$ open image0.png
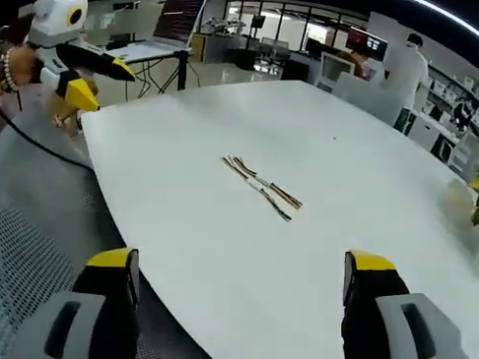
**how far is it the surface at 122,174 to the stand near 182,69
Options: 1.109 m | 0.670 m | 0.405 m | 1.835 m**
0.670 m

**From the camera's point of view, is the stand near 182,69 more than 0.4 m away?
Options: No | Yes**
Yes

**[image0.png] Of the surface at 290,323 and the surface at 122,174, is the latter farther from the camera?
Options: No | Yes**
Yes

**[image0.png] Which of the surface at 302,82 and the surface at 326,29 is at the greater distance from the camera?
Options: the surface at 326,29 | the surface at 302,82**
the surface at 326,29

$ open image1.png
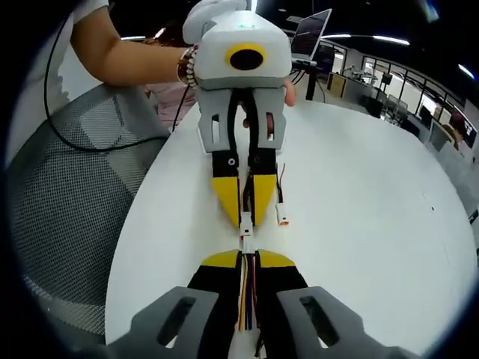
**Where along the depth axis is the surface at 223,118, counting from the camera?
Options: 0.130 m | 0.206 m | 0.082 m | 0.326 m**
0.130 m

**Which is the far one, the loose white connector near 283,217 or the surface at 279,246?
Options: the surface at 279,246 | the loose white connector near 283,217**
the loose white connector near 283,217

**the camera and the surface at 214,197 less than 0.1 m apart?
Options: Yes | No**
No

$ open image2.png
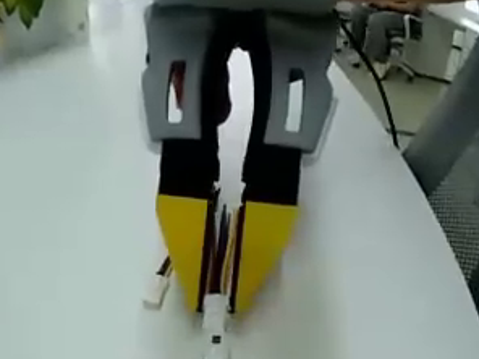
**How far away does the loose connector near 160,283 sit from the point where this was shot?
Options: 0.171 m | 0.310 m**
0.171 m

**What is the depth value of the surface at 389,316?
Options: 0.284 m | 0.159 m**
0.159 m

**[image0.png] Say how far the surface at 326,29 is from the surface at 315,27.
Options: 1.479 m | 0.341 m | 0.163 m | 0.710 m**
0.341 m

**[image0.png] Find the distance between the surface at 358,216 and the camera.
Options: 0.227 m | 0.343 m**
0.343 m

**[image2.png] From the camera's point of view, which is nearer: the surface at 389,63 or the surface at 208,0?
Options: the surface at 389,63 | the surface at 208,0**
the surface at 208,0

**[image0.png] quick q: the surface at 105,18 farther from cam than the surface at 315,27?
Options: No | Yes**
No

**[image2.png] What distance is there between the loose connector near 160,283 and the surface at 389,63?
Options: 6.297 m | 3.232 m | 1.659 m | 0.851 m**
3.232 m

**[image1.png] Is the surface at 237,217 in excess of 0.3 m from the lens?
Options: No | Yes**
No

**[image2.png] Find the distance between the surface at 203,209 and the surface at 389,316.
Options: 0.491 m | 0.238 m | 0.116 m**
0.116 m

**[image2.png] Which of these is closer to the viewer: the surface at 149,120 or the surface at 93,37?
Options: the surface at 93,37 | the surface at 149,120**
the surface at 149,120

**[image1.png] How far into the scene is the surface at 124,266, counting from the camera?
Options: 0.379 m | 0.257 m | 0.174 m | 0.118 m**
0.118 m

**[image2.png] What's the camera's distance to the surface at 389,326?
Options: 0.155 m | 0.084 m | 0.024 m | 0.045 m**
0.155 m

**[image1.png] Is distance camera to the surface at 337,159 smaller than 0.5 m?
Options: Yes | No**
Yes

